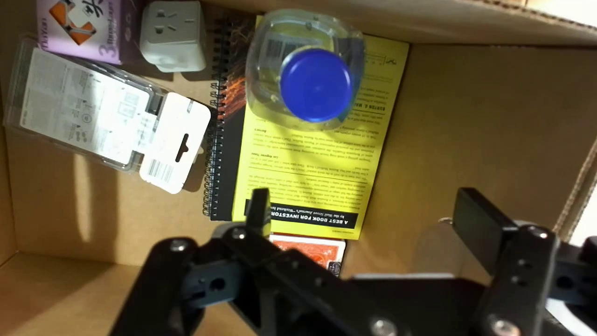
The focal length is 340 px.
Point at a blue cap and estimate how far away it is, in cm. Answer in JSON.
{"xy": [316, 86], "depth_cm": 13.8}
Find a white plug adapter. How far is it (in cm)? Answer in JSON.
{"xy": [172, 35], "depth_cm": 28.2}
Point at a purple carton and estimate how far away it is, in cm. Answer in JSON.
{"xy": [84, 28], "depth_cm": 26.6}
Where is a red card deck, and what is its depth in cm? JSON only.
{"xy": [312, 247], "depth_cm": 40.8}
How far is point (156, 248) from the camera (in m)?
0.11
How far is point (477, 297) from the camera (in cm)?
8.9
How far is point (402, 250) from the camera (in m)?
0.27
